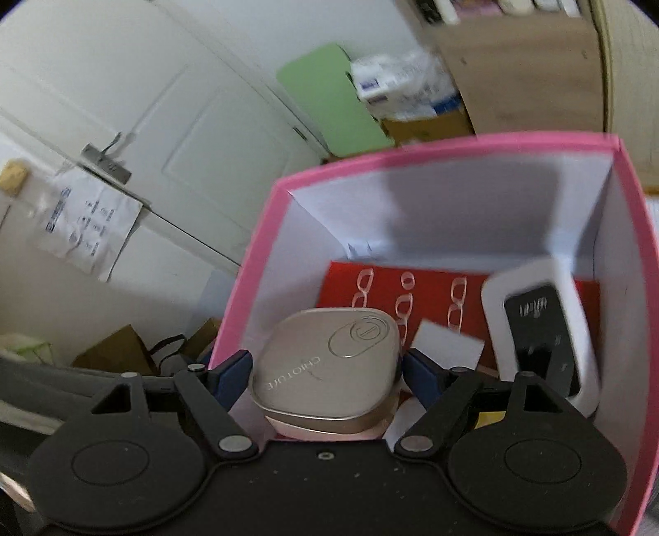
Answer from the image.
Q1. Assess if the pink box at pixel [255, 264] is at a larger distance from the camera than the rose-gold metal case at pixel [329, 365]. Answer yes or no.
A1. Yes

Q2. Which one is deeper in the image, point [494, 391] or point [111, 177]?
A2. Point [111, 177]

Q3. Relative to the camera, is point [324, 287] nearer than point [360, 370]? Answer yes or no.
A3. No

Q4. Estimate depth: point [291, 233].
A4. ~21.1 centimetres

